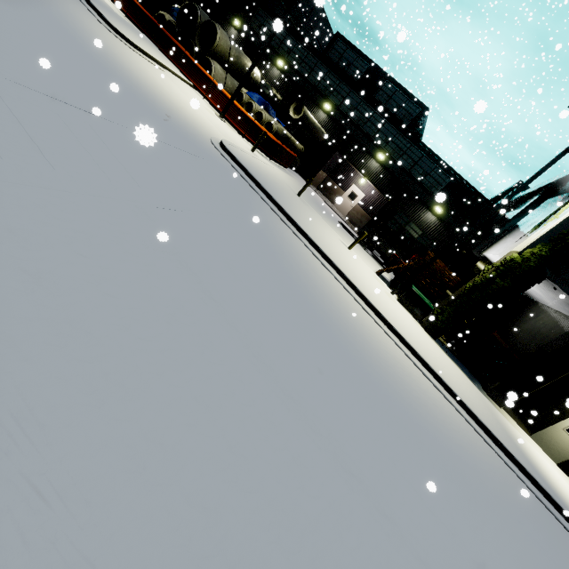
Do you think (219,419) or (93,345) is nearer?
(93,345)

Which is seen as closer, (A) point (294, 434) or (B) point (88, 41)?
(A) point (294, 434)

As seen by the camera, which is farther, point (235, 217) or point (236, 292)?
point (235, 217)

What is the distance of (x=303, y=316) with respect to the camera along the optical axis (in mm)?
6293

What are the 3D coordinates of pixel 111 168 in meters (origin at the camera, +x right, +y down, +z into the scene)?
(-3.13, -2.10, 5.15)

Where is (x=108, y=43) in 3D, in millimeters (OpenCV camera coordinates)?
(-7199, -9896, 11664)

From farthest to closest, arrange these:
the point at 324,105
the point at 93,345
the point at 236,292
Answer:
1. the point at 324,105
2. the point at 236,292
3. the point at 93,345

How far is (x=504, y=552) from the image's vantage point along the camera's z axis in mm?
5156

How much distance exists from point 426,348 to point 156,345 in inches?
416

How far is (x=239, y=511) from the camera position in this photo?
2580 millimetres

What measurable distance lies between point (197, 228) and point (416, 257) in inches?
752

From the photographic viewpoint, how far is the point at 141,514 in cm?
211

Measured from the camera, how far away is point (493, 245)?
18.8m

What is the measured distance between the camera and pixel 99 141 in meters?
5.52

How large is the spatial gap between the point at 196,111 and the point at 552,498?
20425 mm

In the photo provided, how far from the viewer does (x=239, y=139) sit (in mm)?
16500

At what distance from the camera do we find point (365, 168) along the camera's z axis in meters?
22.6

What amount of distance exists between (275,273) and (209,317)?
9.68 ft

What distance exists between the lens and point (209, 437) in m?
2.88

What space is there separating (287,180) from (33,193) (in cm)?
1570

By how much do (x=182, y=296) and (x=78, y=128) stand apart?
4.12 m

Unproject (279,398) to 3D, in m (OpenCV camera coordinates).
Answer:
(-0.07, 1.59, 3.96)

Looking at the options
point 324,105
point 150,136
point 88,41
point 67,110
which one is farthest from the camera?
point 324,105
